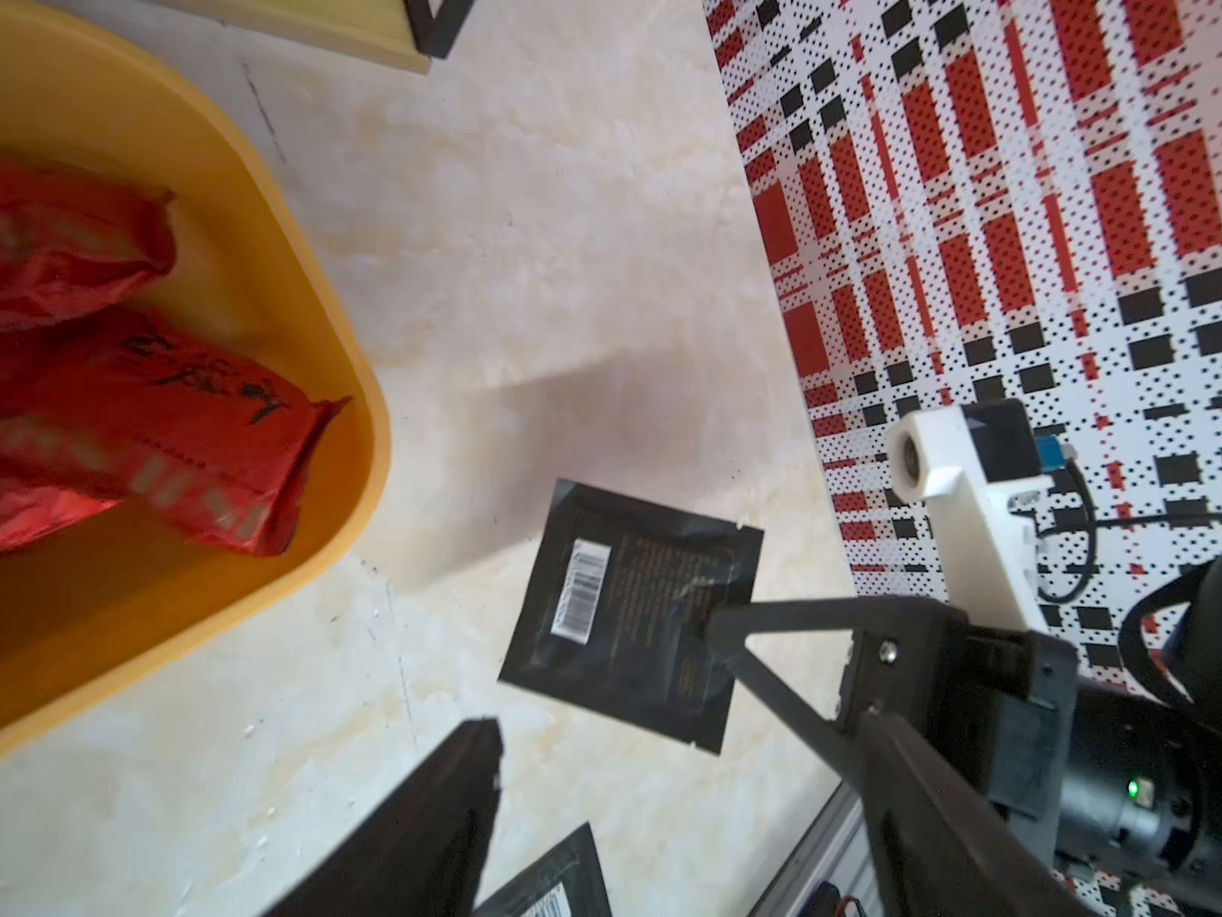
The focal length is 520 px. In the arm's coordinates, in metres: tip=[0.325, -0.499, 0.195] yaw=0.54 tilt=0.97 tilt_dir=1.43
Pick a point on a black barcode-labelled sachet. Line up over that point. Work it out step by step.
Black barcode-labelled sachet: pixel (590, 555)
Where the gripper would land: (394, 650)
Error right in the image ≈ 0.044 m
Error up in the image ≈ 0.037 m
Image right, in the arm's axes = (cos(yaw), sin(yaw)) = (cos(0.54), sin(0.54)) = (0.858, 0.514)
Image up, in the arm's axes = (-sin(yaw), cos(yaw)) = (-0.514, 0.858)
Move = error right · image right + error up · image up = 0.044 · (0.858, 0.514) + 0.037 · (-0.514, 0.858) = (0.019, 0.054) m
Target = tip + move = (0.325, -0.499) + (0.019, 0.054) = (0.344, -0.445) m
Length of the move = √(0.019² + 0.054²) = 0.057 m
Already lined up (within 0.02 m)? 0.057 ≥ 0.02, so no
